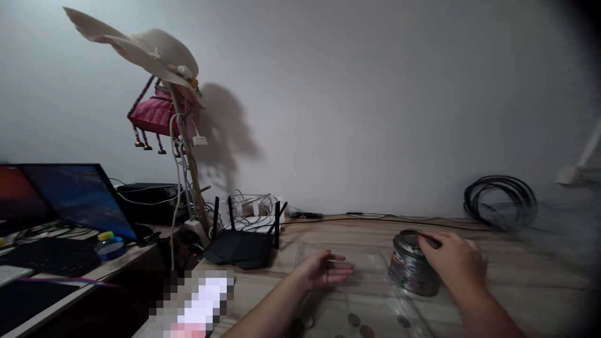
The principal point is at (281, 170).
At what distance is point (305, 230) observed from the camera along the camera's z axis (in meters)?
0.613

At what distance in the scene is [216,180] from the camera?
0.791 metres

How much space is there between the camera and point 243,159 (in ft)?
2.449

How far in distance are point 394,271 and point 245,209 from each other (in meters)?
0.611

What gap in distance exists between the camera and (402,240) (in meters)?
0.362

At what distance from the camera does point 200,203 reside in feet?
2.213

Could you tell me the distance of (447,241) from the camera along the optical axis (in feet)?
0.968

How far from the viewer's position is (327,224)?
2.161ft

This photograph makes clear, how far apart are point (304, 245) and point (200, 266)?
1.108 feet

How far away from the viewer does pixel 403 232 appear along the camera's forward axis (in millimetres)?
378

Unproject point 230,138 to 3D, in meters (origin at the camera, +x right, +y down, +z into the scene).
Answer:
(-0.247, -0.204, 0.713)

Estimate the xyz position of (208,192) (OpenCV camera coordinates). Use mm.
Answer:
(-395, 160, 803)

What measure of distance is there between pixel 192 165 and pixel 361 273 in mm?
752

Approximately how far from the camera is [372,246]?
0.505 meters

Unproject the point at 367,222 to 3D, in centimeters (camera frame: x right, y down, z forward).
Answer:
(39.2, 31.3, 66.7)

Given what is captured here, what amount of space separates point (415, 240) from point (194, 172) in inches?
30.52
